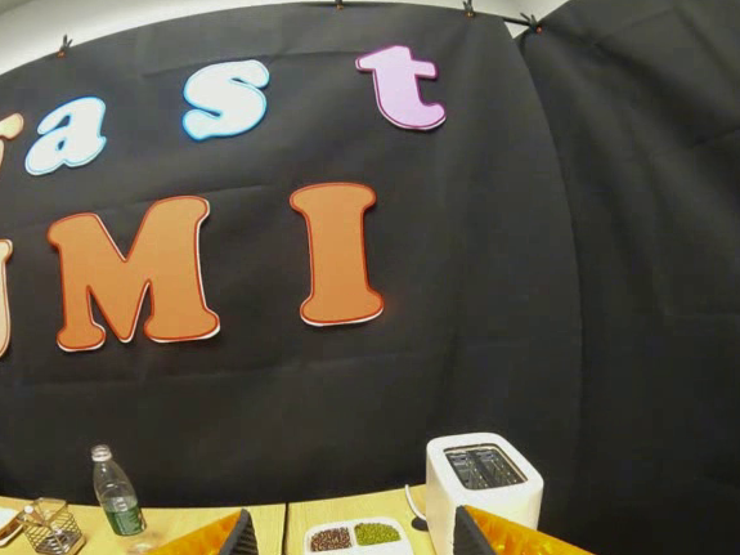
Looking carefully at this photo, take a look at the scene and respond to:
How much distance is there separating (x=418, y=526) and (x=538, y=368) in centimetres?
50.3

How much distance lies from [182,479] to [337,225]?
2.283 ft

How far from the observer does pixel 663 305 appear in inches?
27.50

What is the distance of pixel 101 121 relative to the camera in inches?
29.64

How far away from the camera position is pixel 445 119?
0.917 metres

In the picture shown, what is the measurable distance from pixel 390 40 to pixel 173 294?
2.892 ft

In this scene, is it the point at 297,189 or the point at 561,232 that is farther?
the point at 561,232

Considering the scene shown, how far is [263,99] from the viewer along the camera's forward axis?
2.711 feet

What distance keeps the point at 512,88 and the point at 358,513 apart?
3.906 feet

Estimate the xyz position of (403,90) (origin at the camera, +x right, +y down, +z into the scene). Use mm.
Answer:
(85, -515, 899)

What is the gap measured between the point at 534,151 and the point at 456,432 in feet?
2.604

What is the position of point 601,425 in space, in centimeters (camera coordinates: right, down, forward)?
(56.0, 37.2, 80.5)

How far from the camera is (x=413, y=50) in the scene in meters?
0.923

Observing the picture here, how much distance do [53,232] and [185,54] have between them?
1.894 ft

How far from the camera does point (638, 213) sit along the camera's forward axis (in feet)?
2.485

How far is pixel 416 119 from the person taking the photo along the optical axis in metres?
0.898

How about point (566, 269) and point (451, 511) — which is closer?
point (451, 511)

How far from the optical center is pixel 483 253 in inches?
34.82

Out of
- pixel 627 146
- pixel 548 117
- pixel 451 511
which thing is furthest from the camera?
pixel 548 117

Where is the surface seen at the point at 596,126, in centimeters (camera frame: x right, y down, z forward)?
(55.7, -44.4, 84.6)

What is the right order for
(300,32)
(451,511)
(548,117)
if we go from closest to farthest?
(451,511), (300,32), (548,117)

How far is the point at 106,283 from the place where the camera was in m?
0.713

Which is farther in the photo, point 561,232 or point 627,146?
point 561,232
